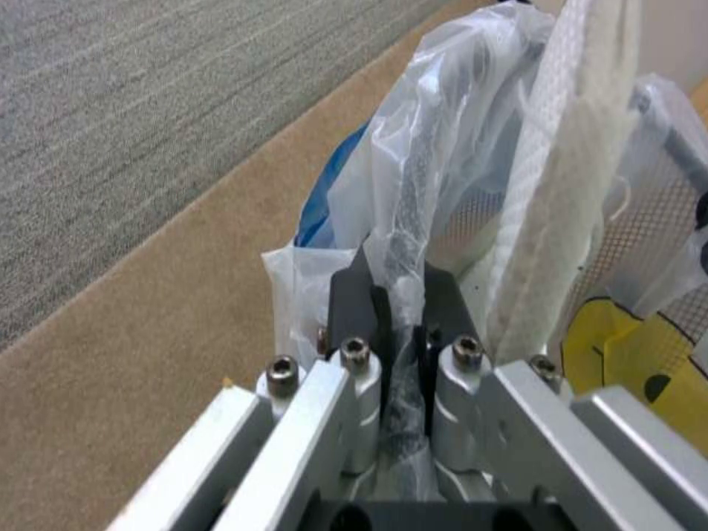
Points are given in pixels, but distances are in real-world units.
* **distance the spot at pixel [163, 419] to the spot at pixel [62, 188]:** 287 mm.
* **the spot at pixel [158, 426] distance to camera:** 414 mm.
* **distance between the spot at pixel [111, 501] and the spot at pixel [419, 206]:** 418 mm.
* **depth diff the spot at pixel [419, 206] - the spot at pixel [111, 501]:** -243 mm.
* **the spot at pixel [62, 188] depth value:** 491 mm.
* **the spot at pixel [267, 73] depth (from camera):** 696 mm.
